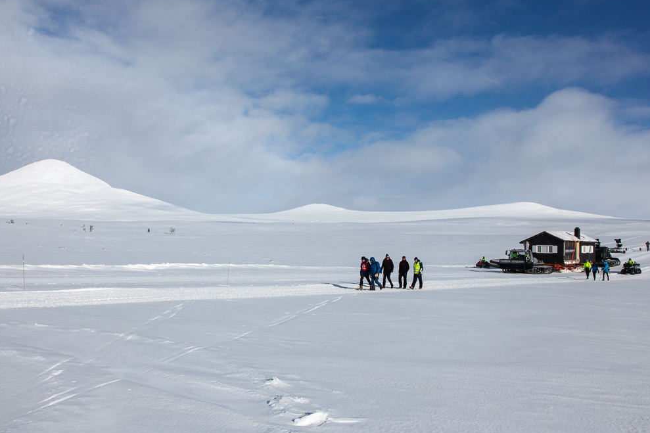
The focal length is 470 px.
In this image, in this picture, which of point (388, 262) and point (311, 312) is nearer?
point (311, 312)

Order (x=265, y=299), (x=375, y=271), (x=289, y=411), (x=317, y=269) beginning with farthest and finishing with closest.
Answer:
(x=317, y=269), (x=375, y=271), (x=265, y=299), (x=289, y=411)

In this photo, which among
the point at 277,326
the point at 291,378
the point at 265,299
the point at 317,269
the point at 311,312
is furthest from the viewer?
the point at 317,269

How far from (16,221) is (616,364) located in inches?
3505

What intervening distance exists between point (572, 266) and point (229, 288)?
31.3 m

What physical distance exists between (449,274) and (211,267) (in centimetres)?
1446

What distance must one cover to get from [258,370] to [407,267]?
14237mm

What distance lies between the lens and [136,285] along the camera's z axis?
59.4ft

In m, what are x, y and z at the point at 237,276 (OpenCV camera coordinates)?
(-4.43, 3.04, 23.54)

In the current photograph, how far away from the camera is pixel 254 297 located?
15.6m

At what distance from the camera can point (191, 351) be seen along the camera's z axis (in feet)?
25.2

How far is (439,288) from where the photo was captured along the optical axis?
20.2 meters

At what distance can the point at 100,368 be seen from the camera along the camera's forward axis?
6540mm

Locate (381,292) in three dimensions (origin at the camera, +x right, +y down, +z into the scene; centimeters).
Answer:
(224, 304, 1859)

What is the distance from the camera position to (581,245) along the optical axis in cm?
4031

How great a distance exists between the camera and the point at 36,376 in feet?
19.9

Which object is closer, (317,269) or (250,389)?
(250,389)

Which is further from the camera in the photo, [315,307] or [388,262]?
[388,262]

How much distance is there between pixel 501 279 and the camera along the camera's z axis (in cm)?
2597

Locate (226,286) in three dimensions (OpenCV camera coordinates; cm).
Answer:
(-392, 281, 1847)

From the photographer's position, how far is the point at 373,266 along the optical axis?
19549 millimetres

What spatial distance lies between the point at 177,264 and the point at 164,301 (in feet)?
51.8

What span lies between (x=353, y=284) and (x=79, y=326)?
13.7m
